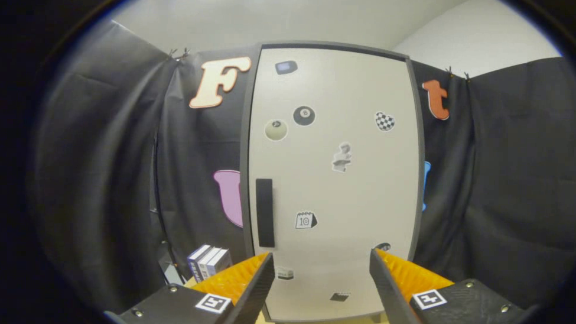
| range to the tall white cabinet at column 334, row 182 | 31 centimetres. |
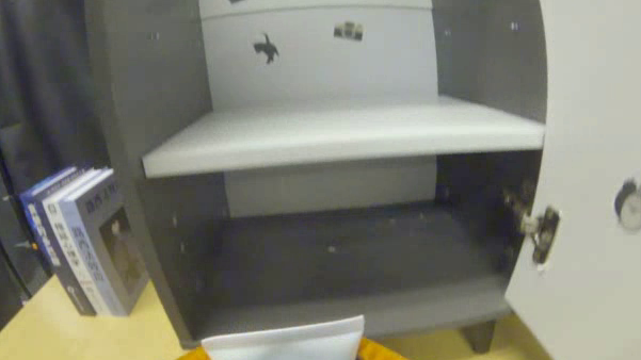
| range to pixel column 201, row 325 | 34 centimetres. |
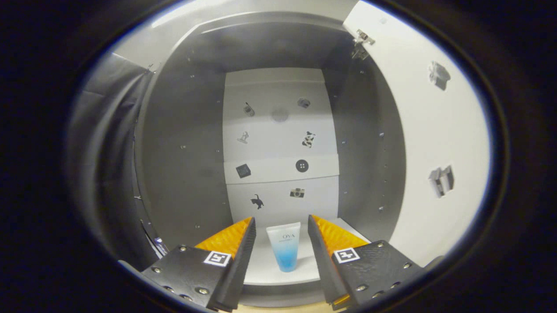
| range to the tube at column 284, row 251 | 19 centimetres. |
